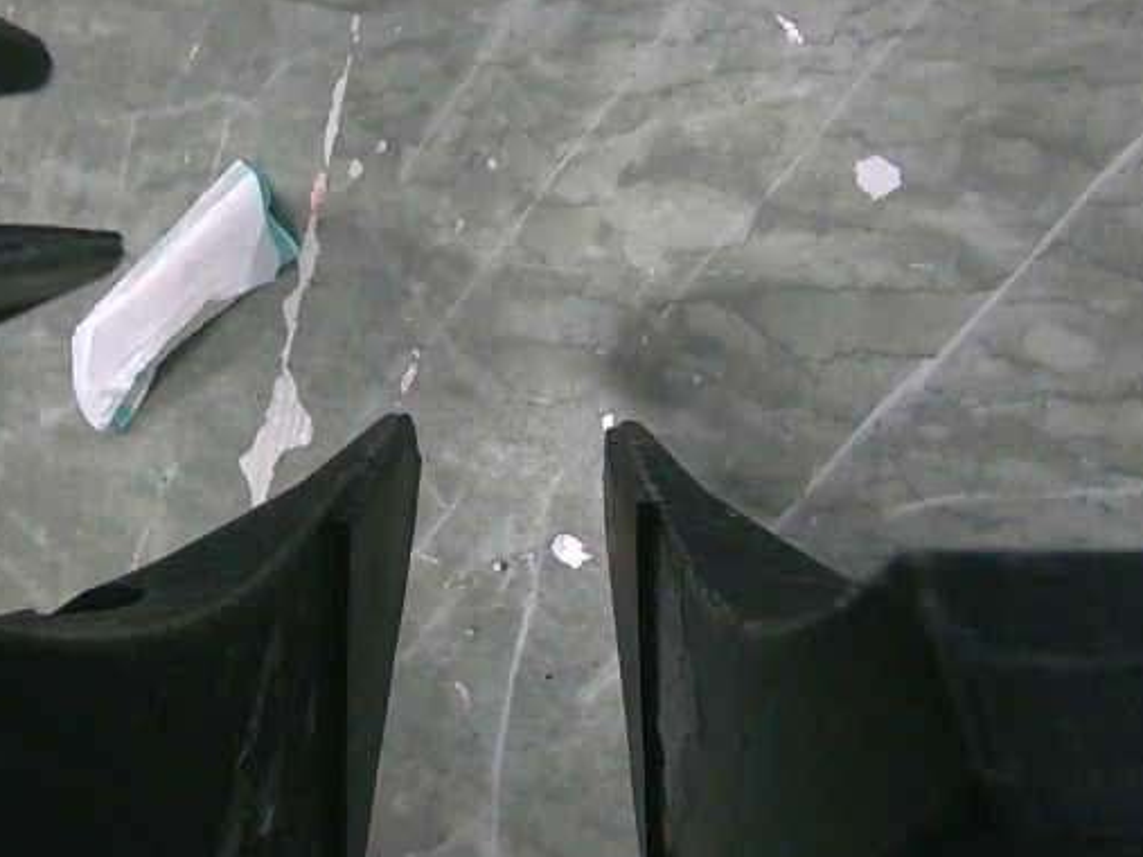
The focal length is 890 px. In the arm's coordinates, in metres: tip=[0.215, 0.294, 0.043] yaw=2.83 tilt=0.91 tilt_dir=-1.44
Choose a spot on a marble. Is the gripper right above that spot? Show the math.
Marble: pixel (654, 14)
Spot straight below the gripper: (606, 401)
Error right in the image ≈ 0.009 m
Error up in the image ≈ 0.073 m
Image right, in the arm's axes = (cos(yaw), sin(yaw)) = (cos(2.83), sin(2.83)) = (-0.952, 0.307)
Image up, in the arm's axes = (-sin(yaw), cos(yaw)) = (-0.307, -0.952)
Move = error right * image right + error up * image up = 0.009 * (-0.952, 0.307) + 0.073 * (-0.307, -0.952) = (-0.031, -0.067) m
New position = tip + move = (0.215, 0.294) + (-0.031, -0.067) = (0.184, 0.227) m
Distance to move = sqrt((-0.031)^2 + (-0.067)^2) = 0.074 m
Lined up (within 0.02 m)? 0.074 >= 0.02, so no
